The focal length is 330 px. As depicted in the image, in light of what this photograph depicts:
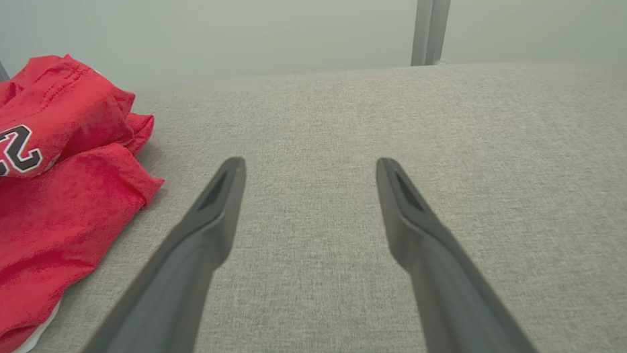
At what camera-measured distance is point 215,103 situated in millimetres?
364

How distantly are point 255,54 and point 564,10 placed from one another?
2.146 ft

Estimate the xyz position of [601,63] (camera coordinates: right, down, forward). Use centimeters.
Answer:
(36.2, -14.1, 40.1)

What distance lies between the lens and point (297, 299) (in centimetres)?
18.6

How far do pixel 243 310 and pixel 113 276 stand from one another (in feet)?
0.292

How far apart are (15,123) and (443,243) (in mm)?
234

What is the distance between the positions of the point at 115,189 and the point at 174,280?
0.183 m

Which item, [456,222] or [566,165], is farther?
[566,165]

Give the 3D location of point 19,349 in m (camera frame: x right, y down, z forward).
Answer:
(-0.159, 0.095, 0.170)

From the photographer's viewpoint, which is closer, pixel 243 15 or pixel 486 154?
pixel 486 154

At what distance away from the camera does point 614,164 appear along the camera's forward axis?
243 millimetres

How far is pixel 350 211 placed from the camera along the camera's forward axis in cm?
22.7

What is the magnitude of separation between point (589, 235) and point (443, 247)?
0.189 meters

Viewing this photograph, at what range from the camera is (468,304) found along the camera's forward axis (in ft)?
0.211

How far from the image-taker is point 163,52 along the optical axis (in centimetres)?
69.7

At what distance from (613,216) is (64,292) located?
13.65 inches

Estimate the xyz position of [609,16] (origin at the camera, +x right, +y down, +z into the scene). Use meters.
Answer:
(0.620, -0.333, 0.655)

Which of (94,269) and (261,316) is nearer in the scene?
(261,316)

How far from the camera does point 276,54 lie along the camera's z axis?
2.317ft

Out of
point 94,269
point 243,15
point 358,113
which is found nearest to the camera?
point 94,269

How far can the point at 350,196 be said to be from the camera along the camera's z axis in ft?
0.779

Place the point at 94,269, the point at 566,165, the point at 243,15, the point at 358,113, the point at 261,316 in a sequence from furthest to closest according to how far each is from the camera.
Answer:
the point at 243,15 → the point at 358,113 → the point at 566,165 → the point at 94,269 → the point at 261,316

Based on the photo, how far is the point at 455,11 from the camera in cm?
66.0
